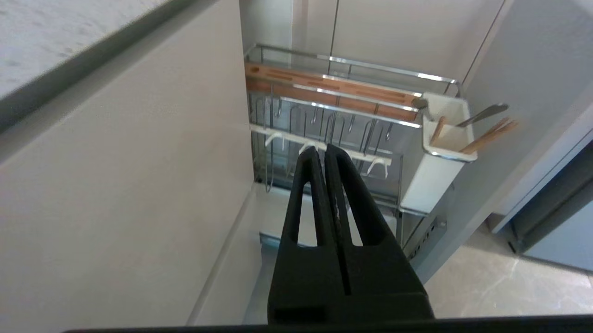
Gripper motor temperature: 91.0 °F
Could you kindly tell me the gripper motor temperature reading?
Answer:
91.0 °F
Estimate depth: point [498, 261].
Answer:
About 97.8cm.
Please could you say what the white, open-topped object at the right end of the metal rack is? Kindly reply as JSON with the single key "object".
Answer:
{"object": "utensil holder"}
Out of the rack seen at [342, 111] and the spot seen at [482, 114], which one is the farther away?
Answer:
The rack.
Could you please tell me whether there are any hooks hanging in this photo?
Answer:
Yes, there are.
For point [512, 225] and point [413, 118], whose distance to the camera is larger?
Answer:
Point [512, 225].
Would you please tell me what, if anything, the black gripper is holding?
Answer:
Nothing.
